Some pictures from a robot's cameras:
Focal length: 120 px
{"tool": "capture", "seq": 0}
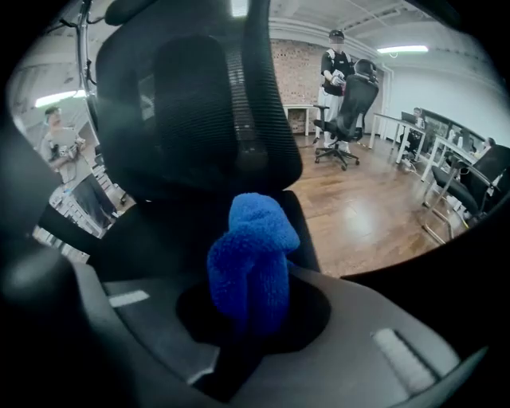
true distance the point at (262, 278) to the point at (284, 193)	18.8 centimeters
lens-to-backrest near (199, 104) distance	12.0 centimeters
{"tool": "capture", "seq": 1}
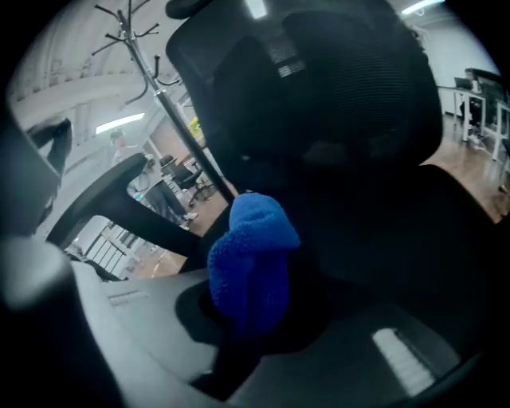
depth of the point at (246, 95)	15.5 centimeters
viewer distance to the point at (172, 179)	199.9 centimeters
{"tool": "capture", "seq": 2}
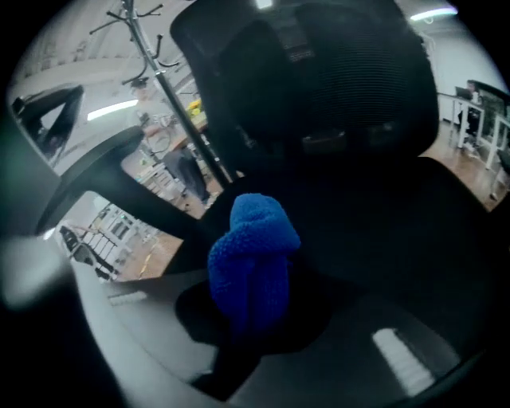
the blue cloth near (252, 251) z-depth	6.1 centimeters
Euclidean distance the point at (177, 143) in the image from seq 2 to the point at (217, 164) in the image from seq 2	35.6 centimeters
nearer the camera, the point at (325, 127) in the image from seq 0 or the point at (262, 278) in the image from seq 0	the point at (262, 278) in the image from seq 0
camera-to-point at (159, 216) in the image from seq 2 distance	19.6 centimeters
